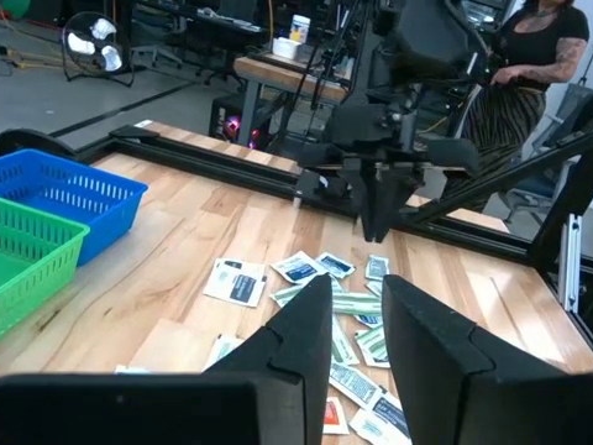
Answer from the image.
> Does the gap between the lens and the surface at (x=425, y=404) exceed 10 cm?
no
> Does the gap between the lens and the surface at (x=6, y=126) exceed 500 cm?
no
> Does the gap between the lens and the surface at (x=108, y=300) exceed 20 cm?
yes
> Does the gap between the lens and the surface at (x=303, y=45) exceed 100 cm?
yes
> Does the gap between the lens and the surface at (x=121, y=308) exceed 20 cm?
yes
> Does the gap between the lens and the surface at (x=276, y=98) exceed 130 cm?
yes
